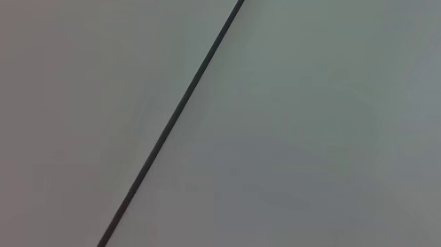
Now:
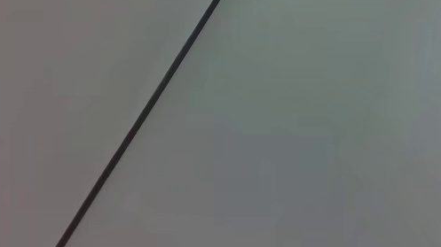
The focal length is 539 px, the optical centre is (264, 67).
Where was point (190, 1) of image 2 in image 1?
[176, 71]
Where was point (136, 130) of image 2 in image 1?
[126, 205]
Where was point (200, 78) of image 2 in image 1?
[188, 148]
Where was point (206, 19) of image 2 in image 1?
[193, 87]
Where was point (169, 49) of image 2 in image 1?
[157, 120]
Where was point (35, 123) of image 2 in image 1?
[26, 205]
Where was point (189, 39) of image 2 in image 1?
[177, 109]
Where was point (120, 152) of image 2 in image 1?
[111, 229]
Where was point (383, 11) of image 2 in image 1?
[365, 72]
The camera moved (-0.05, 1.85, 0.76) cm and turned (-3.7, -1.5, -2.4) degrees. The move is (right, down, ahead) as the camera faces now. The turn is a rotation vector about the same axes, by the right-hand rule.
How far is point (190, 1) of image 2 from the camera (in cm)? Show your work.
In image 1: (176, 71)
Lens distortion: small
Without the rotation = (176, 71) rotated by (3.7, 1.5, 2.4) degrees = (191, 33)
Parallax in y = 33 - 1 = 32 px
Pixels from centre = 33 - 67 = -34 px
Depth = (focal length * move down - pixels from centre * move ahead) / parallax = (539 * 1.85 - (-34) * 0.76) / 32 = (997.15 - (-25.84)) / 32 = 1022.99 / 32 = 32.0 cm
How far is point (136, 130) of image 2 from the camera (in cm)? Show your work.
In image 1: (126, 205)
Lens distortion: small
Without the rotation = (126, 205) rotated by (3.7, 1.5, 2.4) degrees = (138, 162)
Parallax in y = 162 - 130 = 32 px
Pixels from centre = 162 - 67 = 95 px
Depth = (focal length * move down - pixels from centre * move ahead) / parallax = (539 * 1.85 - 95 * 0.76) / 32 = (997.15 - 72.2) / 32 = 924.95 / 32 = 28.9 cm
